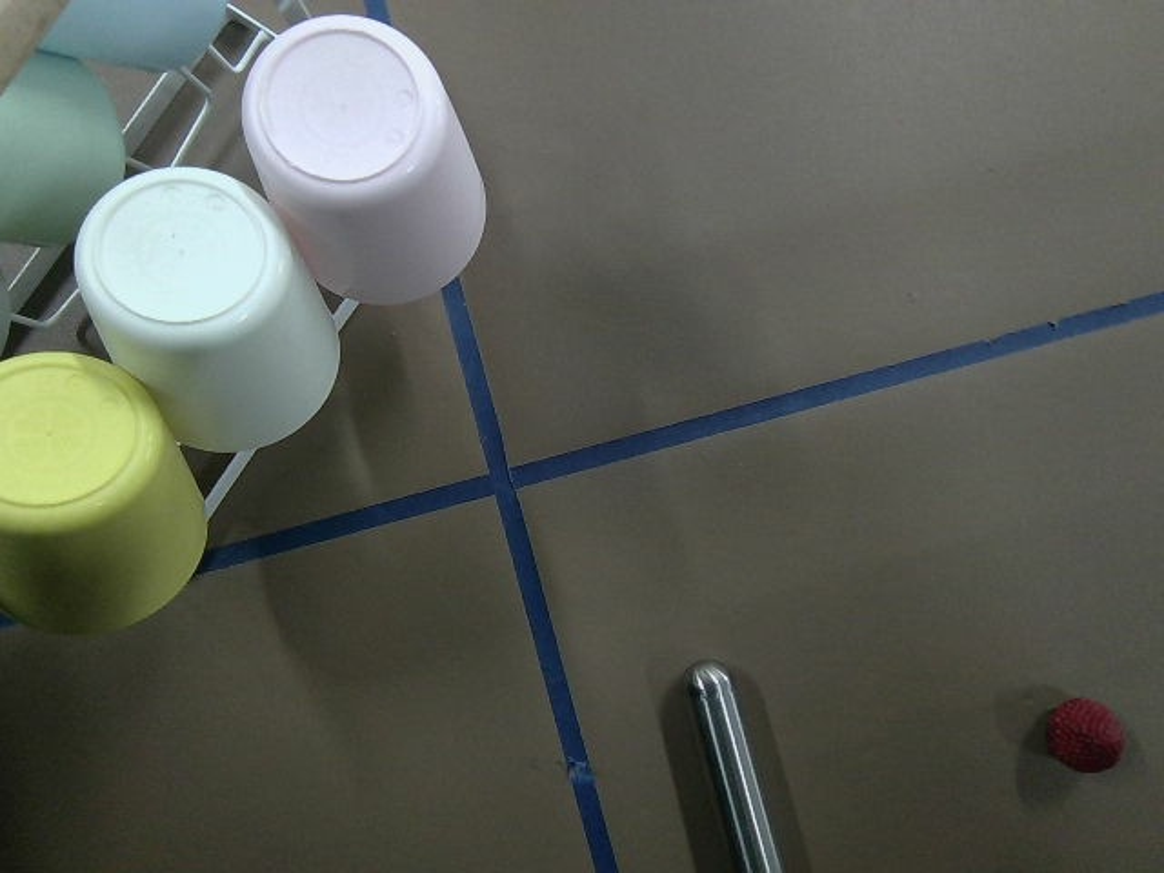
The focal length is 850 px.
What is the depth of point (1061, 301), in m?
0.391
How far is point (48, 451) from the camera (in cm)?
23.3
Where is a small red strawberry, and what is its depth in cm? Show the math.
Location: (1084, 732)
Edges: (1086, 699), (1086, 772)
Size in pixels = 772 - 699 = 73 px
Actual size ≈ 3.0 cm
Distance from the camera = focal length · actual size / size in pixels = 850 · 3.0 / 73 = 34.9 cm
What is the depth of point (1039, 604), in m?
0.385
